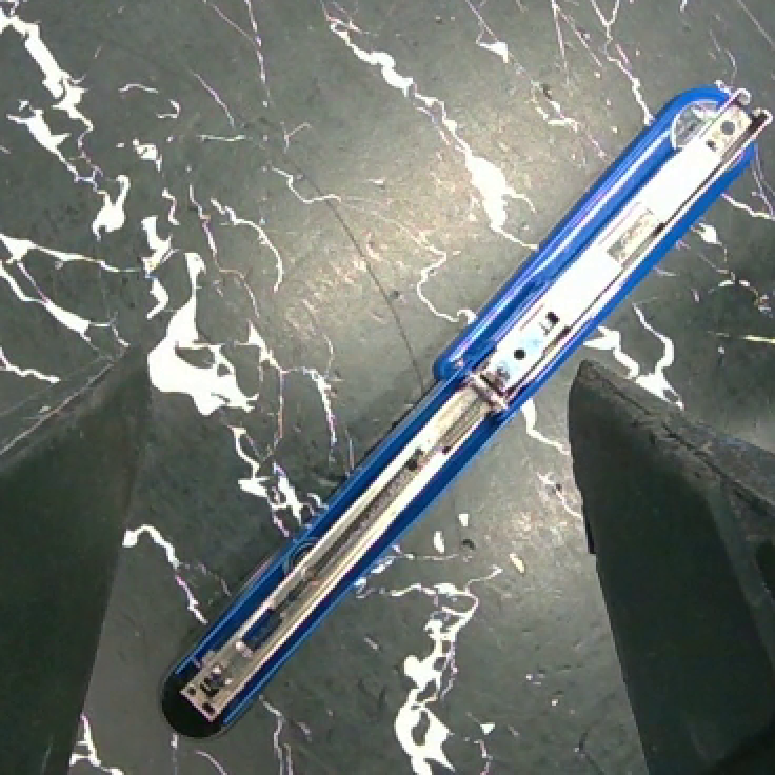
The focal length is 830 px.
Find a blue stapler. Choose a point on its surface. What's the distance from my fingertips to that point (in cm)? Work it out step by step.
Where the fingertips would meet: at (353, 380), depth ~ 14.9 cm
Blue stapler: at (696, 148), depth ~ 28.3 cm
Ahead = object depth - fingertip depth = 28.3 - 14.9 = 13.4 cm
Right of the fingertips ~ 11.6 cm
Down from the fingertips ~ -6.2 cm
Straight-line distance = sqrt(ahead**2 + right**2 + down**2) = sqrt(13.4**2 + 11.6**2 + (-6.2)**2) = 18.8 cm
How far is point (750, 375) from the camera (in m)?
0.30
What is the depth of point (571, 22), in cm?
31.5
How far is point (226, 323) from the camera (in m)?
0.29
